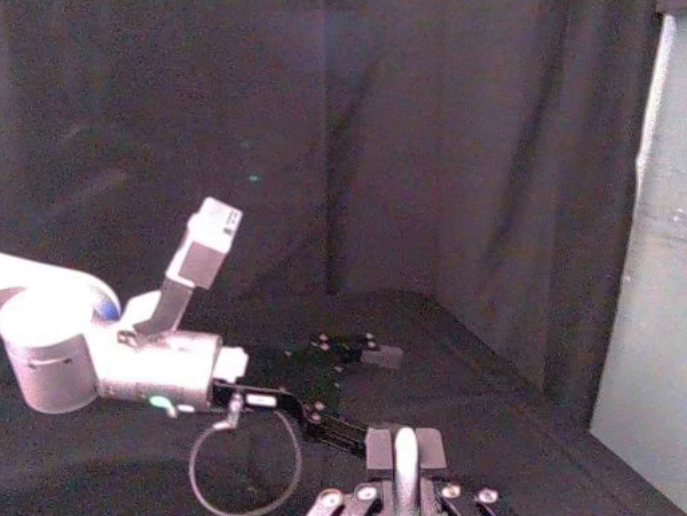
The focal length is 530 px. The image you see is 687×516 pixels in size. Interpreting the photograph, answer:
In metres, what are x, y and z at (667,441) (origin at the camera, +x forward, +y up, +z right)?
(0.789, -0.284, 0.500)

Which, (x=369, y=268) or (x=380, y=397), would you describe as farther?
(x=369, y=268)

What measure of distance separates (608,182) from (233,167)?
1.883ft

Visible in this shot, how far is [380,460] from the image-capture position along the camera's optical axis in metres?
0.142

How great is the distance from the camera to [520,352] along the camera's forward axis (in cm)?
92.1

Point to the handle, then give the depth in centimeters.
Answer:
(404, 455), 14.3 centimeters

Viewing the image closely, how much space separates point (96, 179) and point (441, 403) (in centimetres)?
57.0

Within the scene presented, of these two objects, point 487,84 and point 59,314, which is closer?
point 59,314

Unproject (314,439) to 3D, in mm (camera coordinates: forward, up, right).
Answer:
(399, -136, -21)

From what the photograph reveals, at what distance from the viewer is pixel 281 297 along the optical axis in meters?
0.880

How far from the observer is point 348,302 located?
2.855 feet

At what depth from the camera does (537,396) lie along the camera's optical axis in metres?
0.618

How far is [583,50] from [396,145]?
31.0 cm

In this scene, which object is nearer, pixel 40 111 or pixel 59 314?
pixel 59 314

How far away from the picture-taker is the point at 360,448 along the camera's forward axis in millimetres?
388

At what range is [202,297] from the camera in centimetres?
85.3

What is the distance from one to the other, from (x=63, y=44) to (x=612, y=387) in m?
0.989

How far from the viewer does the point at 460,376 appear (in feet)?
2.157
